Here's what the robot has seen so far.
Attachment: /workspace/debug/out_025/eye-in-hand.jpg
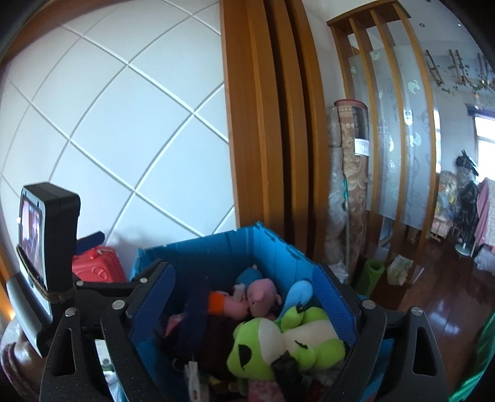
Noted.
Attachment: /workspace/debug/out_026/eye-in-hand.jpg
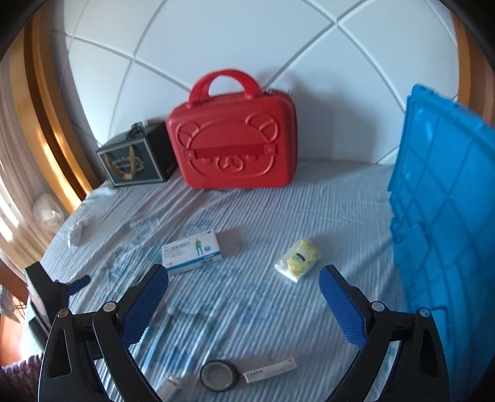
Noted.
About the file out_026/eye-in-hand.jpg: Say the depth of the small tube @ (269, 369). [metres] 0.186 m
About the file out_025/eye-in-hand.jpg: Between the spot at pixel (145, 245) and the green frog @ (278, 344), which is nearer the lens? the green frog @ (278, 344)
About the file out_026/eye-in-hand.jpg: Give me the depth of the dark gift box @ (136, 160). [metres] 0.531 m
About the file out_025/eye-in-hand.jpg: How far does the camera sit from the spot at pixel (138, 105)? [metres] 0.626 m
